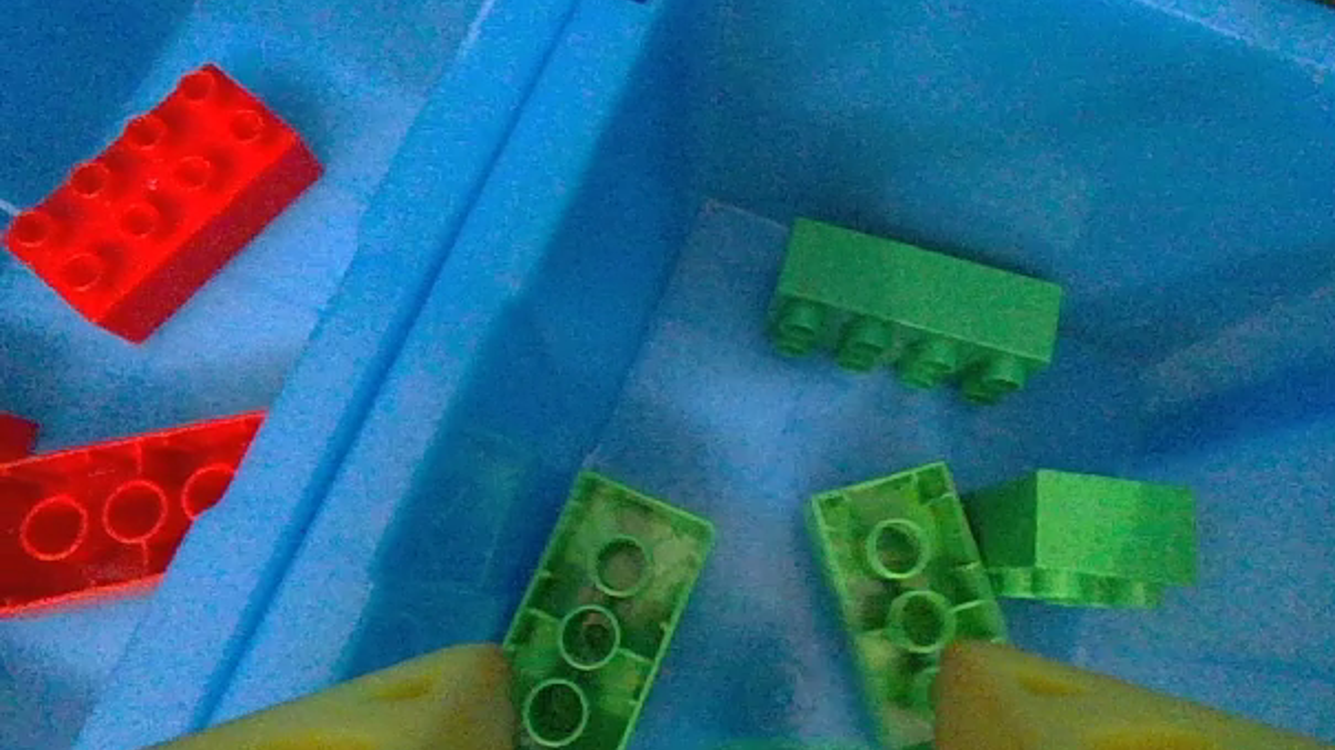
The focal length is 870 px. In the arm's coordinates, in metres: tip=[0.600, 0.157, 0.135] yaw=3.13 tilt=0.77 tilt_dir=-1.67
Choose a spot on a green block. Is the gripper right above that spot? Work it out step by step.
Green block: at (605, 598)
Going straight down, the gripper lands at: (680, 660)
Error right in the picture ≈ -0.017 m
Error up in the picture ≈ 0.013 m
Picture right, in the arm's axes = (cos(yaw), sin(yaw)) = (cos(3.13), sin(3.13)) = (-1.000, 0.012)
Picture up, in the arm's axes = (-sin(yaw), cos(yaw)) = (-0.012, -1.000)
Move = error right × picture right + error up × picture up = -0.017 × (-1.000, 0.012) + 0.013 × (-0.012, -1.000) = (0.017, -0.013) m
Target = tip + move = (0.600, 0.157) + (0.017, -0.013) = (0.617, 0.144) m
Distance to move = √(0.017² + (-0.013)²) = 0.021 m
Lined up (within 0.02 m)? 0.021 ≥ 0.02, so no
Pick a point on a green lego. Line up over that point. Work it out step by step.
Green lego: at (894, 543)
Going straight down, the gripper lands at: (680, 660)
Error right in the picture ≈ 0.047 m
Error up in the picture ≈ 0.025 m
Picture right, in the arm's axes = (cos(yaw), sin(yaw)) = (cos(3.13), sin(3.13)) = (-1.000, 0.012)
Picture up, in the arm's axes = (-sin(yaw), cos(yaw)) = (-0.012, -1.000)
Move = error right × picture right + error up × picture up = 0.047 × (-1.000, 0.012) + 0.025 × (-0.012, -1.000) = (-0.047, -0.024) m
Target = tip + move = (0.600, 0.157) + (-0.047, -0.024) = (0.553, 0.133) m
Distance to move = √((-0.047)² + (-0.024)²) = 0.053 m
Lined up to begin with (within 0.02 m)? 0.053 ≥ 0.02, so no
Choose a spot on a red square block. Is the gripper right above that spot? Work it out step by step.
Red square block: at (140, 226)
Going straight down, the gripper lands at: (680, 660)
Error right in the picture ≈ -0.128 m
Error up in the picture ≈ 0.097 m
Picture right, in the arm's axes = (cos(yaw), sin(yaw)) = (cos(3.13), sin(3.13)) = (-1.000, 0.012)
Picture up, in the arm's axes = (-sin(yaw), cos(yaw)) = (-0.012, -1.000)
Move = error right × picture right + error up × picture up = -0.128 × (-1.000, 0.012) + 0.097 × (-0.012, -1.000) = (0.127, -0.099) m
Target = tip + move = (0.600, 0.157) + (0.127, -0.099) = (0.727, 0.058) m
Distance to move = √(0.127² + (-0.099)²) = 0.161 m
Lined up (within 0.02 m)? 0.161 ≥ 0.02, so no
